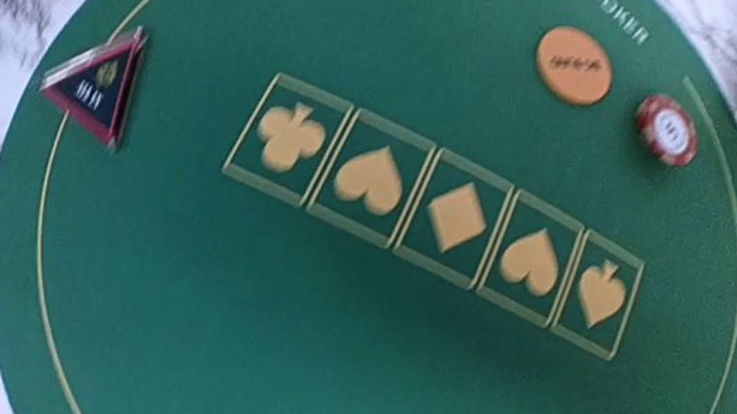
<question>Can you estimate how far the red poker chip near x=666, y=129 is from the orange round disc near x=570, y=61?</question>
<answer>It's about 6.9 centimetres.</answer>
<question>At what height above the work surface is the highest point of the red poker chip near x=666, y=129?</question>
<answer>Its top is 1.9 centimetres up.</answer>
